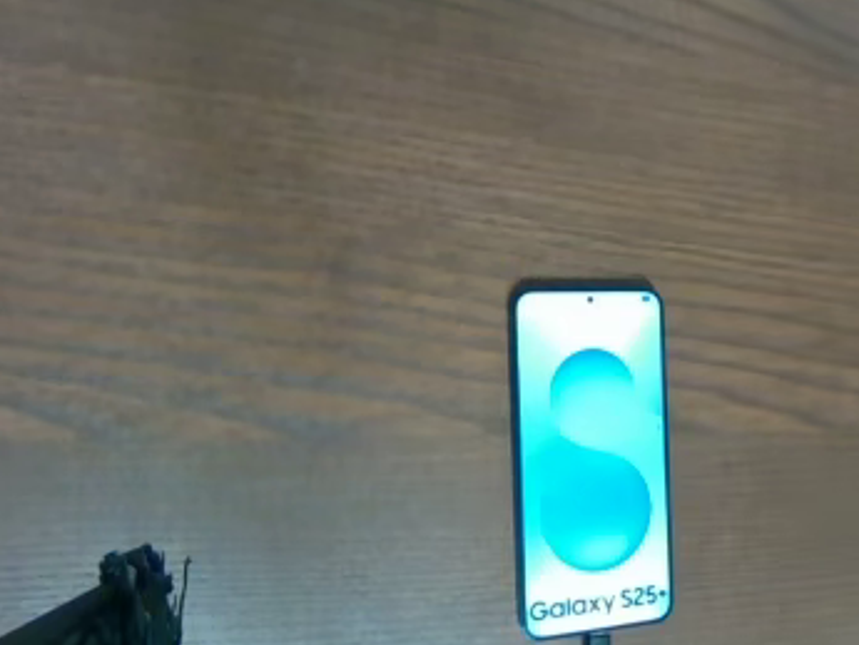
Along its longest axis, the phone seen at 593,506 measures 16 cm.
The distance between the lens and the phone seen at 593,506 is 37 cm.
